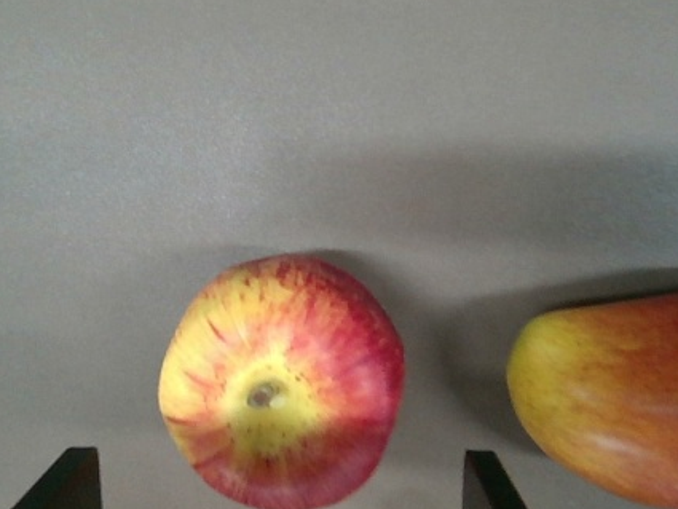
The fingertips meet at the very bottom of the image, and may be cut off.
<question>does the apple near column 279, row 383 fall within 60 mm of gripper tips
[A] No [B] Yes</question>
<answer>[B] Yes</answer>
